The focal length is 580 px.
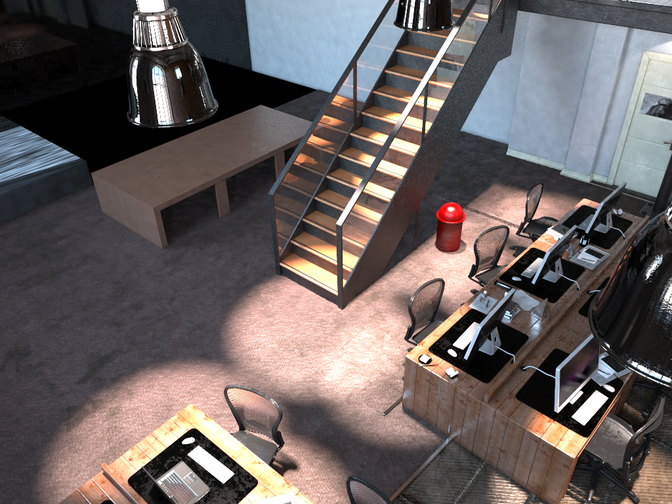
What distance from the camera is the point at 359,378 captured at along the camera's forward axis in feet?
21.3

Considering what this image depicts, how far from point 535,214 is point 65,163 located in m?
7.90

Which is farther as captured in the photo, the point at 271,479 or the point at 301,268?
the point at 301,268

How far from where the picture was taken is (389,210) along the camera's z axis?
7.48m

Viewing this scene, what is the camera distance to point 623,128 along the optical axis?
9.39 metres

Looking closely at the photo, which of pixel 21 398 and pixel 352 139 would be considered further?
pixel 352 139

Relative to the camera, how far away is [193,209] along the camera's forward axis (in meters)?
9.57

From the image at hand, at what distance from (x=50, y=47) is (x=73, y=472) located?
882 cm

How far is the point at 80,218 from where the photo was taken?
9414mm

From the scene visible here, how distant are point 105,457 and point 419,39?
6.59m

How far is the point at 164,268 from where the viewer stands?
8.24 metres

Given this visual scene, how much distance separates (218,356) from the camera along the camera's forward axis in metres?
6.82

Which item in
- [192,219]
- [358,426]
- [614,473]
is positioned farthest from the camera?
[192,219]

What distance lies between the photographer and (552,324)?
5.96m

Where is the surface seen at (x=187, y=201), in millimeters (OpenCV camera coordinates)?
(-2491, -841, 9754)

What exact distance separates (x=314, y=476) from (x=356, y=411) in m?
0.87

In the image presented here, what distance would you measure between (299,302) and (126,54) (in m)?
8.00

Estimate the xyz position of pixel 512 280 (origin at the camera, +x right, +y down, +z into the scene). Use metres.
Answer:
(2.03, 0.33, 6.69)

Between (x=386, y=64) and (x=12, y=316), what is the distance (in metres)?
6.02

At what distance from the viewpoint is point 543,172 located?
34.0ft

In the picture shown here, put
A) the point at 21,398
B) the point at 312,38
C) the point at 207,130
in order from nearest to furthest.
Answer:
the point at 21,398 < the point at 207,130 < the point at 312,38

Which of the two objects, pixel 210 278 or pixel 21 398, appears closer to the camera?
pixel 21 398

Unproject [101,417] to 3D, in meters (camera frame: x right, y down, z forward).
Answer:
(-2.47, 1.74, 6.12)
